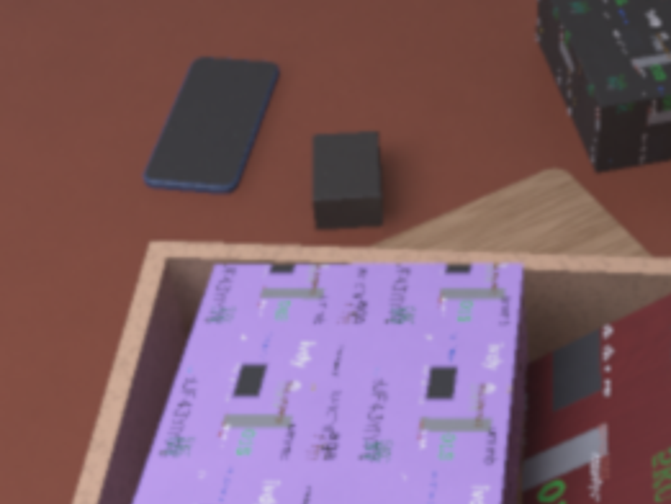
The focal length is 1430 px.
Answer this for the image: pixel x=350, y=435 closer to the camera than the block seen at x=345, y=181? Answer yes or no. yes
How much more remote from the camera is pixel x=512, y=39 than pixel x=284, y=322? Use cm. 43.7
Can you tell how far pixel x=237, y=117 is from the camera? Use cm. 106.7
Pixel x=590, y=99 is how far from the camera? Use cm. 98.7
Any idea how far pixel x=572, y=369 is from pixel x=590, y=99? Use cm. 34.8
